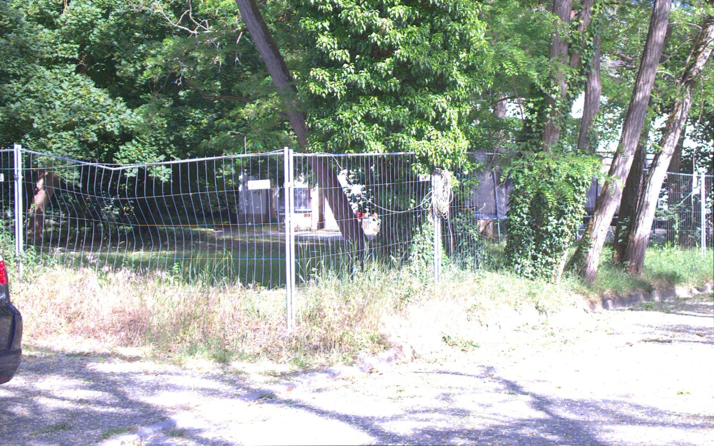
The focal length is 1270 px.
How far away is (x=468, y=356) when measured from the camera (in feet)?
43.4

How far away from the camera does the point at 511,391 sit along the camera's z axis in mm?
10472

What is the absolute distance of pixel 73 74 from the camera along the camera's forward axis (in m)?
31.6

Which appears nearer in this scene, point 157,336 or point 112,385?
point 112,385

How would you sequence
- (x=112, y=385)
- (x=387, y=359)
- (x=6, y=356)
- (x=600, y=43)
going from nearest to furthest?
(x=6, y=356), (x=112, y=385), (x=387, y=359), (x=600, y=43)

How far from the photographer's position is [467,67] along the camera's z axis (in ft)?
49.9

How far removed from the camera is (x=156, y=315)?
43.4 ft

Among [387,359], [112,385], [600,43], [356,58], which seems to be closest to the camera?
[112,385]

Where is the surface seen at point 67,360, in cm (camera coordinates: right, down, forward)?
(-270, 133, 1200)

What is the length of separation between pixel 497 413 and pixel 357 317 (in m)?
3.39

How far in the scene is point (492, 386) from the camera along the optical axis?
35.1 feet

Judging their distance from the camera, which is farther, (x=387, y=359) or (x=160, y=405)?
(x=387, y=359)

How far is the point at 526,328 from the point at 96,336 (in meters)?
5.16

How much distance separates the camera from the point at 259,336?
41.6ft

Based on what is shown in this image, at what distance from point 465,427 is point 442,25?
7229mm

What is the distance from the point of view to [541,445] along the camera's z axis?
8.15 metres

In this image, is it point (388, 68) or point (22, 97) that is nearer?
point (388, 68)

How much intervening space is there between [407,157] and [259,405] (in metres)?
6.05

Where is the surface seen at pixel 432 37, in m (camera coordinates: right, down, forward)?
(0.91, -2.09, 14.83)

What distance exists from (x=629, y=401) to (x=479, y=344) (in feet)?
13.2

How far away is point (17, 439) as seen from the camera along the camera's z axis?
8.25m

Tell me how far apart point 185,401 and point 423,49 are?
6.22 metres

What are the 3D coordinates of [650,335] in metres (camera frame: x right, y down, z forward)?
(3.42, 1.35, 14.73)
